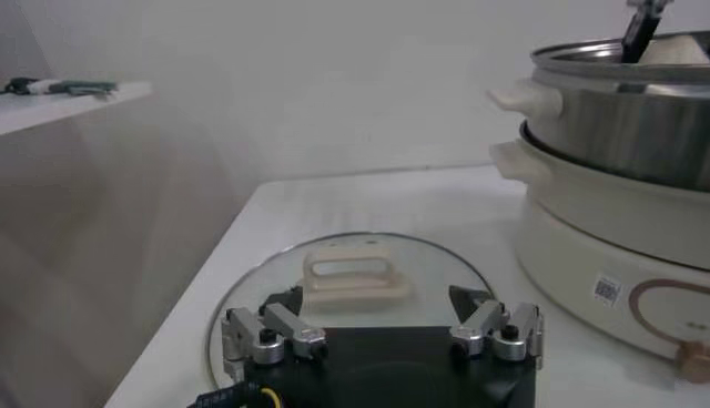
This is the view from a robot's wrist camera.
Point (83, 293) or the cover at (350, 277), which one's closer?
the cover at (350, 277)

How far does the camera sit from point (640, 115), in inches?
approximately 9.0 in

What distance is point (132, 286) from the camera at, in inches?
approximately 32.9 in

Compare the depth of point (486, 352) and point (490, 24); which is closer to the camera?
point (486, 352)

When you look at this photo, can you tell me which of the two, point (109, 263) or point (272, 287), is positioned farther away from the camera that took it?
point (109, 263)

